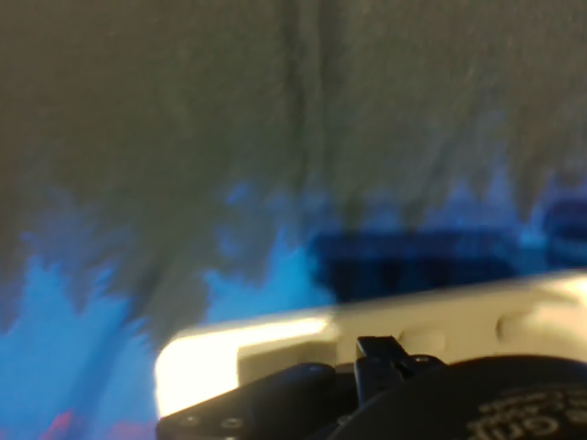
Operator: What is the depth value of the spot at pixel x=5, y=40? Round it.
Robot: 27cm
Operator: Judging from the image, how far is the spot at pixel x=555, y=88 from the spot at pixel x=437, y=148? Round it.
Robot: 6cm
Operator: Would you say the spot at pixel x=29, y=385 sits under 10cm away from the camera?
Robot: no
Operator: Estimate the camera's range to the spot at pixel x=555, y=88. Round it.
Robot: 26cm
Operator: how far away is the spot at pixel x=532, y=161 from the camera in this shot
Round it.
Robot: 27cm
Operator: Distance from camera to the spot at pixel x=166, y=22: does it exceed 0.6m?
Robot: no
